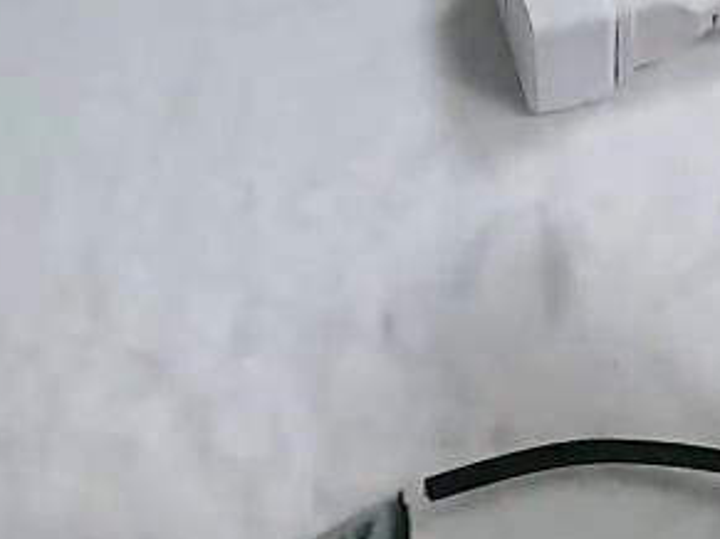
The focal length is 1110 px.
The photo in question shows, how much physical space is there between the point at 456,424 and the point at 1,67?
15.9 cm

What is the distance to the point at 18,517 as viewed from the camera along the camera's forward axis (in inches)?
9.21

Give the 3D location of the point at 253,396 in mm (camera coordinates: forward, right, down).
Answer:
(238, -22, 27)

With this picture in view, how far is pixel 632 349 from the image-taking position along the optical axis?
0.23m

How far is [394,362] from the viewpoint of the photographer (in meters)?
0.23

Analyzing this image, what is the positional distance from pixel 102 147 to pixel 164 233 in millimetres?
33

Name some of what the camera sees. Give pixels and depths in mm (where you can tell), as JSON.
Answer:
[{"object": "white counter", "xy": [58, 216], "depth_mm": 273}, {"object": "black cable", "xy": [624, 453]}]

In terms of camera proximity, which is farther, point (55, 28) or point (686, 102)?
point (55, 28)

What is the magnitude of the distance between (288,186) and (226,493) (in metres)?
0.07

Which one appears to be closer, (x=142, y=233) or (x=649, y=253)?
(x=649, y=253)

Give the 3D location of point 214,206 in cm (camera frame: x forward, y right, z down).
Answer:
(26.6, -3.4, -1.5)

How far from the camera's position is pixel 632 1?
24.1 centimetres

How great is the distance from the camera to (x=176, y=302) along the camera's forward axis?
0.834 ft

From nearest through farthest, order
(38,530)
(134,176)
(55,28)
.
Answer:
(38,530) < (134,176) < (55,28)

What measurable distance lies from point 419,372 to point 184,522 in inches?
2.20

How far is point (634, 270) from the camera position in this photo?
0.770 ft

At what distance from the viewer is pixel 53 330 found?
0.26 m

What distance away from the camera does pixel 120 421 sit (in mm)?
241
